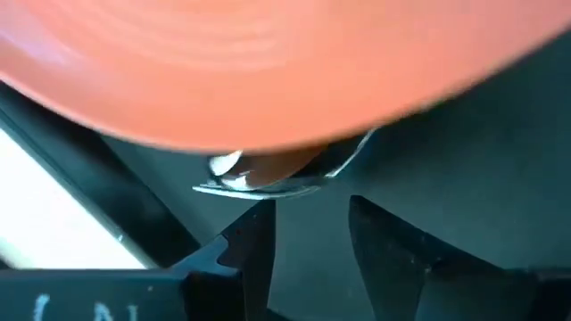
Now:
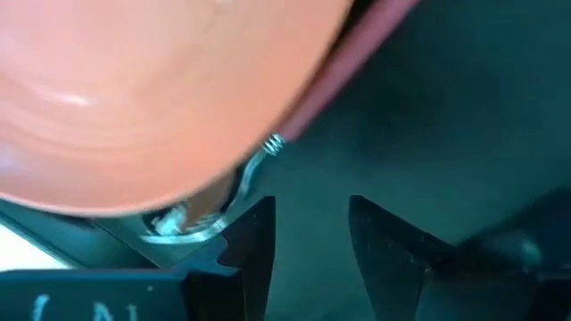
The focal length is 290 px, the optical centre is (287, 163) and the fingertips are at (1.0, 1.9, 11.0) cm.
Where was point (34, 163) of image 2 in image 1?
[93, 63]
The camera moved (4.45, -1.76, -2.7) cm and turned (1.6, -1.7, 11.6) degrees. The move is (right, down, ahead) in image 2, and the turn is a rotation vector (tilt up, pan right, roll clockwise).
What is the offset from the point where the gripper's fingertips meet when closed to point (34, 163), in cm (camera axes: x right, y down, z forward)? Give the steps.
Match in image 1: (93, 63)
Lens distortion: small
Corrected for the turn = (93, 63) rotated by (-1.6, 1.7, -11.6) degrees = (92, 113)
Disparity in x = 92 - 34 = 58 px
Pixels from centre = 92 - 287 = -195 px
Depth = (focal length * move right - pixels from centre * move ahead) / disparity = (290 * 4.45 - (-195) * (-2.7)) / 58 = (1290.5 - 526.5) / 58 = 764 / 58 = 13.2 cm
Right of the camera ≈ -11.7 cm
Down from the camera ≈ 0.0 cm
From the fingertips = (right, down, depth) - fingertips = (-11.7, 0.0, 13.2) - (1.0, 1.9, 11.0) = (-12.7, -1.9, 2.2) cm
Would closing now pinch that exact spot? no
